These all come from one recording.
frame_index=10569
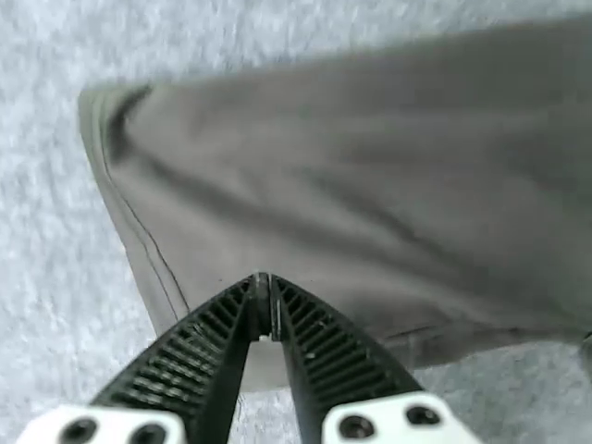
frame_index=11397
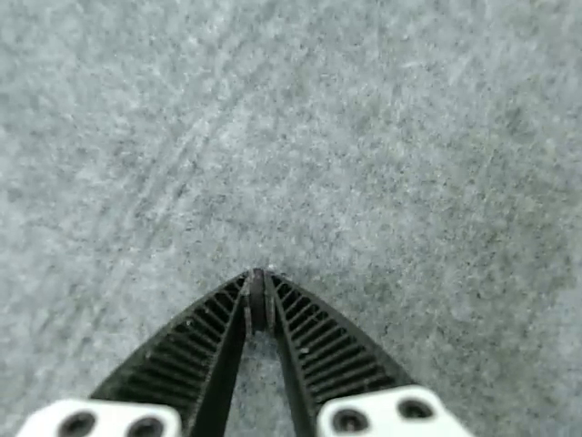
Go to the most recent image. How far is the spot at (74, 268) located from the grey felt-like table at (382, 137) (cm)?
10.4
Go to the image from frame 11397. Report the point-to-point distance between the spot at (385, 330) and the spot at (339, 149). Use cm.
5.8
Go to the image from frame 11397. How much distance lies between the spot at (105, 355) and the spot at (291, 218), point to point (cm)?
7.0
